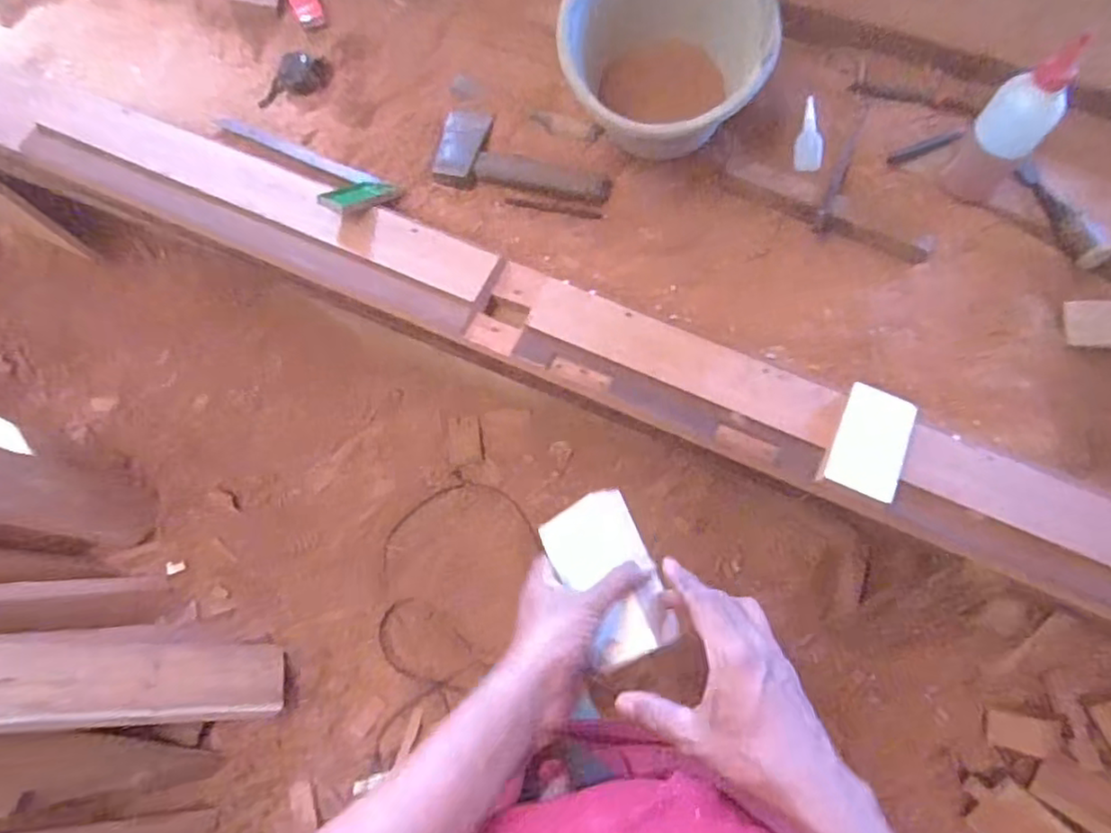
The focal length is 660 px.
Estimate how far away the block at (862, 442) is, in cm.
72.4
